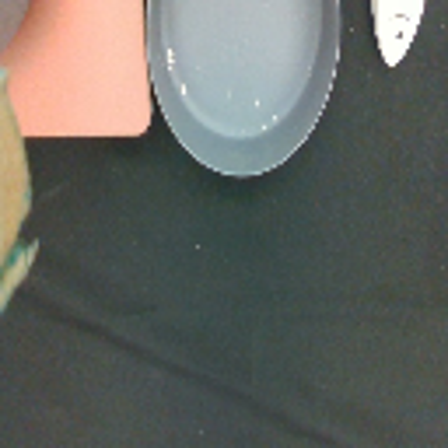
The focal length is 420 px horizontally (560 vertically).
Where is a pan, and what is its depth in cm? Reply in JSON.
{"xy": [243, 78], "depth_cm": 30.2}
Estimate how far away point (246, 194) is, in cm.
32.7
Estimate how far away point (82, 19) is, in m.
0.28
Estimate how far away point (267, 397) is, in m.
0.39
